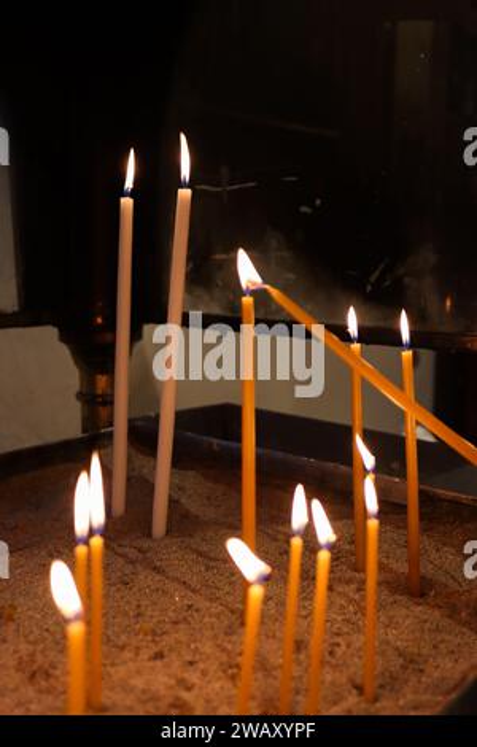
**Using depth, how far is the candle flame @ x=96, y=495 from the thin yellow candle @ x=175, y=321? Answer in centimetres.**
Somewhere around 19.0 cm.

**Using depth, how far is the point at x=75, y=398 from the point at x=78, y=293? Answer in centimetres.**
Somewhere around 8.8 cm.

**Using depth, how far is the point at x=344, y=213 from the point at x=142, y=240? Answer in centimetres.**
Somewhere around 21.2 cm.

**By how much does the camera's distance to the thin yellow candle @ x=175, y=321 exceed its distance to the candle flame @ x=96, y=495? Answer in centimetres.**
16.4 cm farther.

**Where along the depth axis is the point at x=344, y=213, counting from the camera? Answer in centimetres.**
It's roughly 90.1 cm from the lens.

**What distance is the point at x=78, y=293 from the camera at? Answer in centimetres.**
It's 101.6 cm away.

